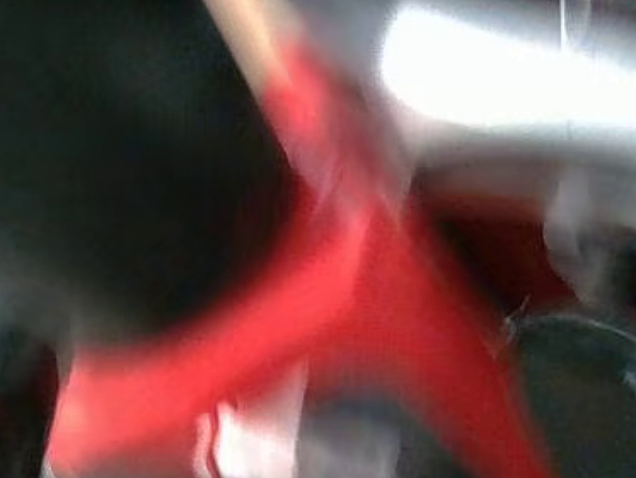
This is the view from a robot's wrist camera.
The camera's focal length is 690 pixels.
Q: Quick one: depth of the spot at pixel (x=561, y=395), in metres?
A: The depth is 0.089m.
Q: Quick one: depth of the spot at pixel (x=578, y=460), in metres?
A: The depth is 0.083m.
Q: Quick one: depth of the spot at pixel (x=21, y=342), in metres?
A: The depth is 0.076m.
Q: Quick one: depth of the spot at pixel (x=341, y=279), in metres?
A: The depth is 0.411m.
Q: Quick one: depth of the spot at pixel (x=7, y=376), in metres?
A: The depth is 0.071m.
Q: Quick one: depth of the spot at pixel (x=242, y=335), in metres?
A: The depth is 0.425m.
